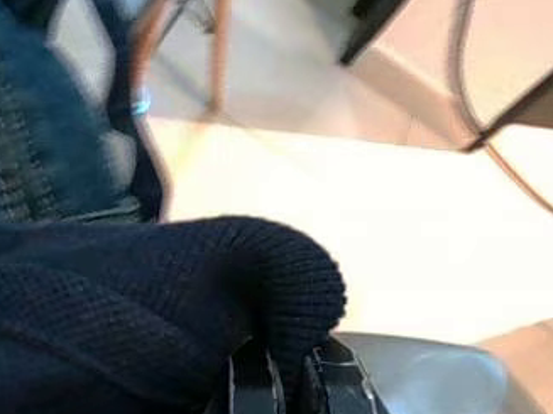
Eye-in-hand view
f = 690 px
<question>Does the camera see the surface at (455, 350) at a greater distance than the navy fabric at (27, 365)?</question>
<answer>yes</answer>
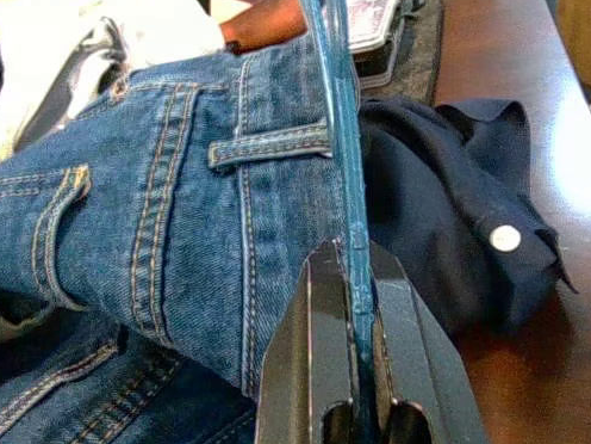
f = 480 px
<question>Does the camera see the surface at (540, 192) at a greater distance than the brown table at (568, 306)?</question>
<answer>yes</answer>
